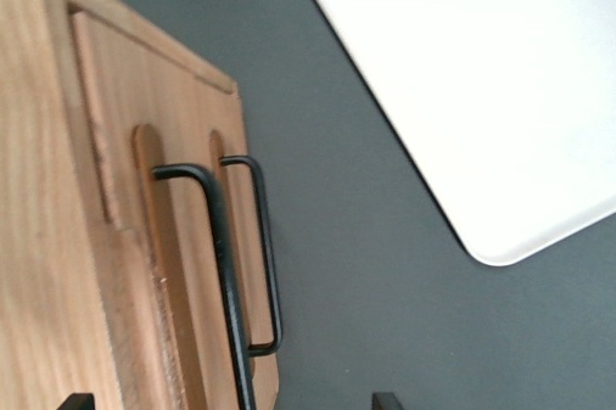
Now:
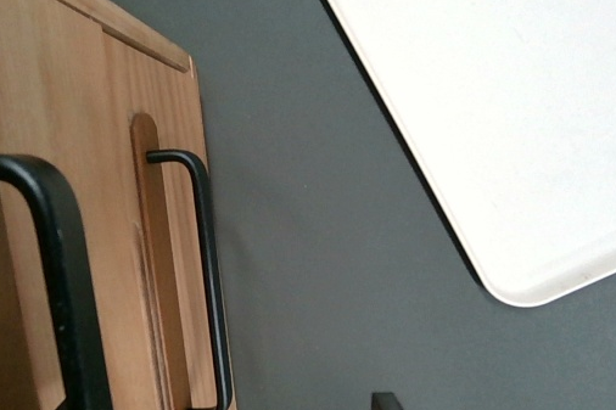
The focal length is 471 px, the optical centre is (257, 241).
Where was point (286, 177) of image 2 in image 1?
[311, 172]
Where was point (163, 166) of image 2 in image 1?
[229, 167]
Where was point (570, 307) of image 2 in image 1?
[535, 265]
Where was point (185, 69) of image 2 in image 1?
[232, 92]
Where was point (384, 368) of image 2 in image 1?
[392, 320]
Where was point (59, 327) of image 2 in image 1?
[218, 254]
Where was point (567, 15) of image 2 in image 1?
[521, 42]
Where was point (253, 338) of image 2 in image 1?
[288, 301]
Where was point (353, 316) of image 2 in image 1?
[367, 280]
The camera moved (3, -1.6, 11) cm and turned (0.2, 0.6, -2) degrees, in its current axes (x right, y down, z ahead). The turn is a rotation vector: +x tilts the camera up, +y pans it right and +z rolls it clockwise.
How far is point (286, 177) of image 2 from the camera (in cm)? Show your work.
Match in image 1: (311, 172)
Lens distortion: small
Corrected for the turn = (311, 172) rotated by (-0.2, -0.6, 2) degrees = (308, 176)
Disparity in x = 308 - 286 = 22 px
Pixels from centre = 308 - 257 = 51 px
Depth = (focal length · move right - pixels from centre · move ahead) / disparity = (471 · 3 - 51 · 11) / 22 = (1413 - 561) / 22 = 852 / 22 = 38.7 cm
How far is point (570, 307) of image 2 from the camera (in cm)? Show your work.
Match in image 1: (535, 265)
Lens distortion: small
Corrected for the turn = (535, 265) rotated by (-0.2, -0.6, 2) degrees = (527, 276)
Disparity in x = 527 - 570 = -43 px
Pixels from centre = 527 - 257 = 270 px
Depth = (focal length · move right - pixels from centre · move ahead) / disparity = (471 · 3 - 270 · 11) / (-43) = (1413 - 2970) / (-43) = -1557 / (-43) = 36.2 cm
